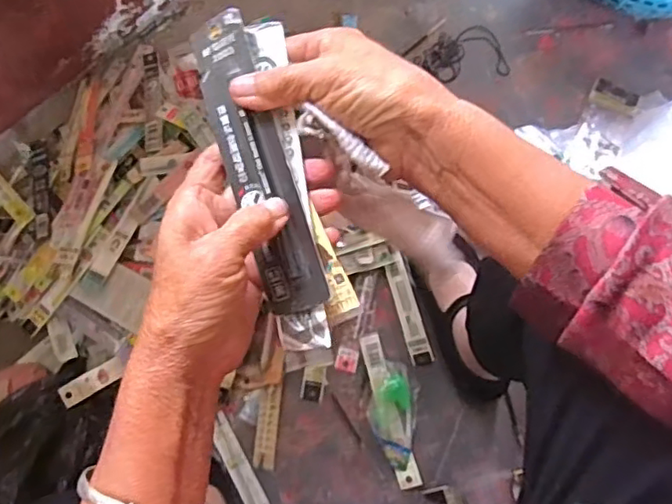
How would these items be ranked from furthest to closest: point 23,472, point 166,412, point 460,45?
point 460,45 > point 23,472 > point 166,412

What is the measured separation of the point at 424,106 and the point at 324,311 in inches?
4.55

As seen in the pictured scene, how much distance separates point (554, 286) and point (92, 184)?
642 mm

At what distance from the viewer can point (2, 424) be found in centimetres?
64.2

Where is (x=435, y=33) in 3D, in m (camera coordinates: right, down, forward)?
(0.145, -0.328, 0.873)

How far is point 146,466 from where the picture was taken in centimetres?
26.7

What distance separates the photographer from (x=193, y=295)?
0.885ft

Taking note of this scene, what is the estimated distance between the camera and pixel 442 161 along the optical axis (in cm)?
30.0

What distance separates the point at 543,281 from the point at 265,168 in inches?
5.92

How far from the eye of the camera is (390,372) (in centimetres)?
75.1

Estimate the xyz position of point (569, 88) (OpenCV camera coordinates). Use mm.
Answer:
(334, -241, 881)

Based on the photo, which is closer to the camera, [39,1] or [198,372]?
[198,372]

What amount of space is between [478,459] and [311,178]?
1.848 feet

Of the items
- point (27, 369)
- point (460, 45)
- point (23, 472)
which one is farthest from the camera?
point (460, 45)

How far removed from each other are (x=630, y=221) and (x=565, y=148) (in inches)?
23.68

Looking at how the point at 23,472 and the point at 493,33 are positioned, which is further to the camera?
the point at 493,33

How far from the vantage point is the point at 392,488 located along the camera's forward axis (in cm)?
72.7

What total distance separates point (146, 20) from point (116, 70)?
0.091 m

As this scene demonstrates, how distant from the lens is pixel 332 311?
0.316 metres

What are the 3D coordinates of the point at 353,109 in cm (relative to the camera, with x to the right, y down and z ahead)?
(0.8, -7.0, 28.8)

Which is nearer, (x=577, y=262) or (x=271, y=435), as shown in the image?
(x=577, y=262)

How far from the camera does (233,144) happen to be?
0.318m

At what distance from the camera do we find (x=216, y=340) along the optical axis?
0.280 m
